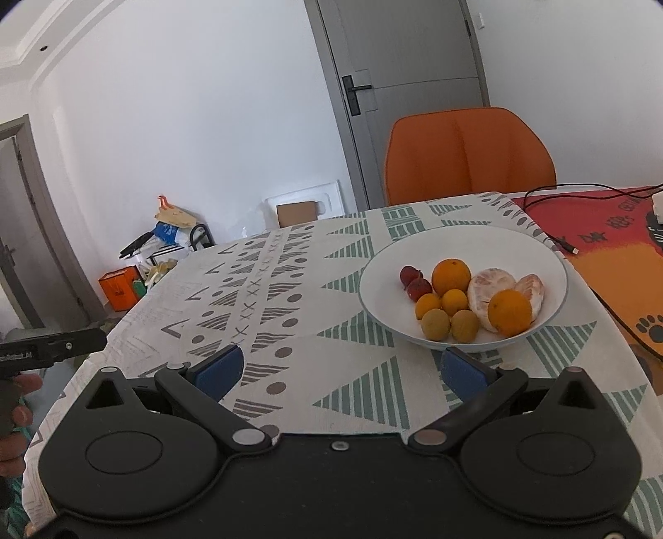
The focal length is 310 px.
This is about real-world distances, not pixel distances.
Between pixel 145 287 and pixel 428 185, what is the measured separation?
210.7cm

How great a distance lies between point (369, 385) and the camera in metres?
0.242

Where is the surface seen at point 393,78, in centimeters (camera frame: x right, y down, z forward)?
(28.3, -106.7, 143.3)

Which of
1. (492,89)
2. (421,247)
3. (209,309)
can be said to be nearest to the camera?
(421,247)

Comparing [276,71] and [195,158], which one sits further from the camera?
[195,158]

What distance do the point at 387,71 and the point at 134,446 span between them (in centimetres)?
180.4

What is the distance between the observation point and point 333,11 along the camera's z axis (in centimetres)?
124.3

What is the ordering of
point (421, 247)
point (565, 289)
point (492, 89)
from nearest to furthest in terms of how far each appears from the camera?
point (565, 289), point (421, 247), point (492, 89)

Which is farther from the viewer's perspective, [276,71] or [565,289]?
[276,71]

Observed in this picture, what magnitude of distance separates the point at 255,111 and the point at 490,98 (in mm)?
1353

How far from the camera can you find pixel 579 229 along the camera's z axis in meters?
0.367

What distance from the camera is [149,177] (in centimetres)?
179.6

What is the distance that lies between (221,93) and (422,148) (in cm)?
142.1

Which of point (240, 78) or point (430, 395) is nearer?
point (430, 395)

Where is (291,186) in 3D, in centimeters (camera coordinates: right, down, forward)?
(-29.6, -52.8, 180.0)

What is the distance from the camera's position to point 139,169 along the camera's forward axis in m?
1.765

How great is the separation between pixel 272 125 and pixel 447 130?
1.199m

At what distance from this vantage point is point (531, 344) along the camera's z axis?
0.228 m

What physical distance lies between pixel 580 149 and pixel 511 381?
114.5 centimetres

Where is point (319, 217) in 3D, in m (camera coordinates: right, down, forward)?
(-0.130, -0.344, 1.848)

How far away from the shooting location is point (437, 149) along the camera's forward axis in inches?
29.70

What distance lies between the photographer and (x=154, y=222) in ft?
6.441

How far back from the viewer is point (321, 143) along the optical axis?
1.660m
